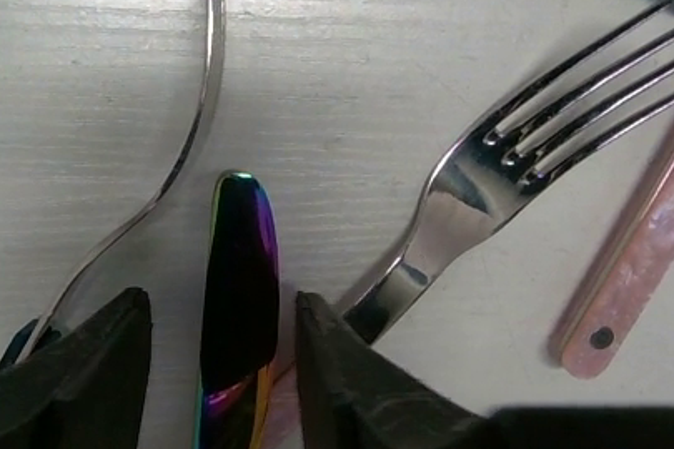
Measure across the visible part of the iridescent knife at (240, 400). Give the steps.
True size ≈ 1.6 cm
Edge pixels: (198, 397), (267, 403)
Size in the image = √((267 - 198)² + (403 - 397)²) = 69 px
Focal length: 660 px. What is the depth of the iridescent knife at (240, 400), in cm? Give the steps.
Depth = focal length · true size / size in the image = 660 · 1.6 / 69 = 15.3 cm
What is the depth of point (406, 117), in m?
0.151
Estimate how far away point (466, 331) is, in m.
0.167
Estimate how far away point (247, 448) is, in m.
0.153
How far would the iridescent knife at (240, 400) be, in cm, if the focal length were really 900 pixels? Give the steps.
Depth = focal length · true size / size in the image = 900 · 1.6 / 69 = 20.9 cm
